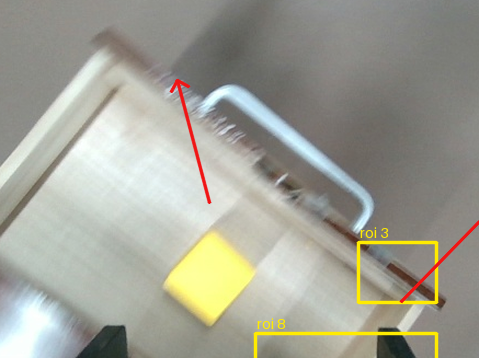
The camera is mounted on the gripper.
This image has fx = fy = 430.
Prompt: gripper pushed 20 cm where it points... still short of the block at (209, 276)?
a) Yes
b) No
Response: b)

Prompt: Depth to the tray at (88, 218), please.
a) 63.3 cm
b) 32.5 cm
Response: b)

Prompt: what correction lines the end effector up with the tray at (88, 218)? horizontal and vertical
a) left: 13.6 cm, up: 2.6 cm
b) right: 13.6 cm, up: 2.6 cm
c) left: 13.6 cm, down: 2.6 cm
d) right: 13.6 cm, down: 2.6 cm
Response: a)

